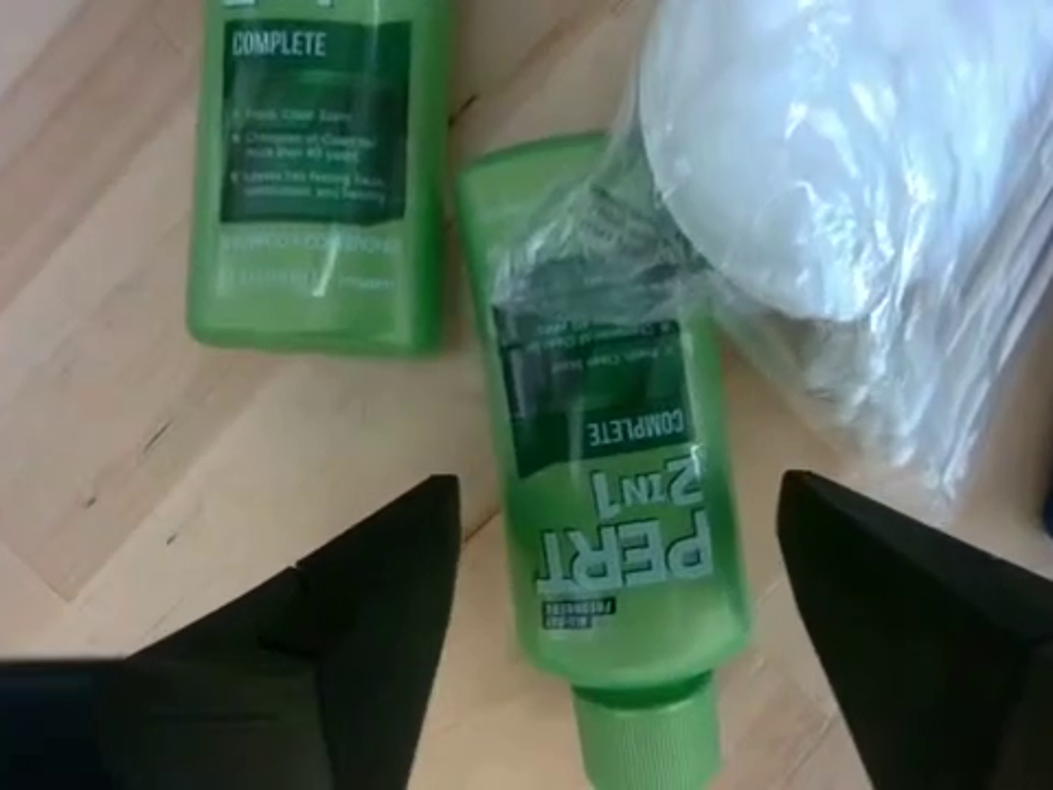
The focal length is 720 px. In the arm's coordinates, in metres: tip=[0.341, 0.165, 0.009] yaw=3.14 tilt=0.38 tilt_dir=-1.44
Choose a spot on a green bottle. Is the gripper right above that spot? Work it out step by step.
Green bottle: at (604, 464)
Spot straight below the gripper: (635, 513)
Offset right in the picture ≈ -0.005 m
Offset up in the picture ≈ 0.008 m
Picture right, in the arm's axes = (cos(yaw), sin(yaw)) = (cos(3.14), sin(3.14)) = (-1.000, 0.002)
Picture up, in the arm's axes = (-sin(yaw), cos(yaw)) = (-0.002, -1.000)
Move = offset right * picture right + offset up * picture up = -0.005 * (-1.000, 0.002) + 0.008 * (-0.002, -1.000) = (0.005, -0.008) m
New position = tip + move = (0.341, 0.165) + (0.005, -0.008) = (0.346, 0.157) m
Length of the move = sqrt(0.005^2 + (-0.008)^2) = 0.009 m
Lined up (within 0.02 m)? 0.009 < 0.02, so yes
